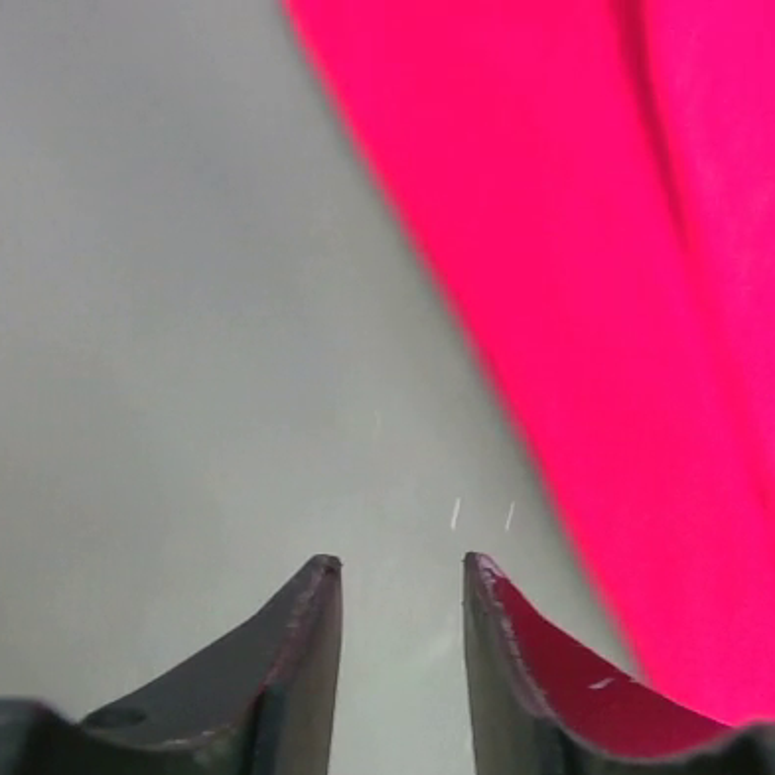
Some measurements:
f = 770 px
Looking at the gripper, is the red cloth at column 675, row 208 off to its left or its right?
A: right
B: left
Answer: A: right
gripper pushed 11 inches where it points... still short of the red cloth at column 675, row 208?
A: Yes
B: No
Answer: B: No
